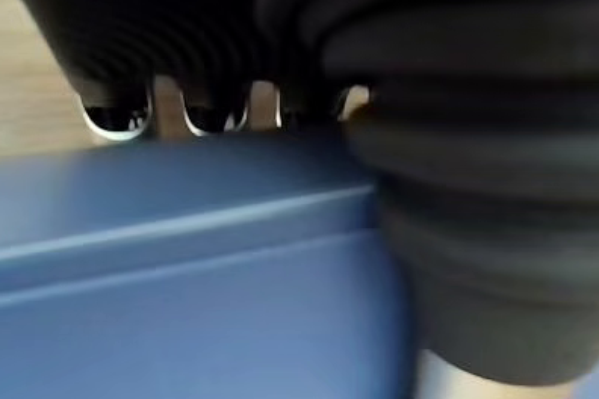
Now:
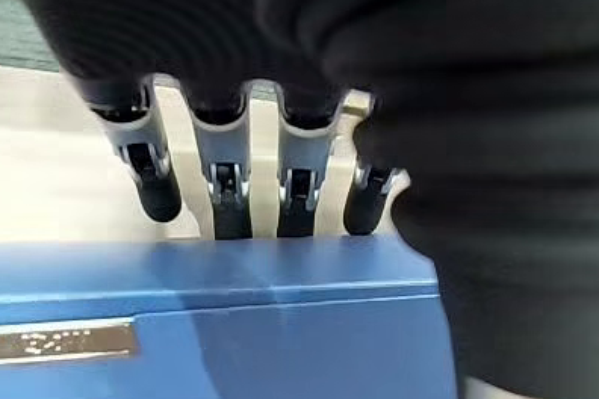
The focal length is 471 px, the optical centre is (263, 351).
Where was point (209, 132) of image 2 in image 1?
moved
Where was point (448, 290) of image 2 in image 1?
on the gripper
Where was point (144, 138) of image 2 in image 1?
moved
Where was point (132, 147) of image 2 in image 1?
moved
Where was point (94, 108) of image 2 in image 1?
on the gripper
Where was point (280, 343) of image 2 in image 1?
out of view
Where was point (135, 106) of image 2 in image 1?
on the gripper
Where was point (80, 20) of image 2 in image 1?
on the gripper
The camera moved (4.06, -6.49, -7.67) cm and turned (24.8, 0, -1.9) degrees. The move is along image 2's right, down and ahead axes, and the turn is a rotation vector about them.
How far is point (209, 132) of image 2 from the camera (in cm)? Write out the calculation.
In image 1: it moved, so can't triangulate
Depth by eye ≈ 12.1 cm
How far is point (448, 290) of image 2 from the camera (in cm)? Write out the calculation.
In image 1: it moves with the camera, so can't triangulate
Depth by eye ≈ 6.4 cm
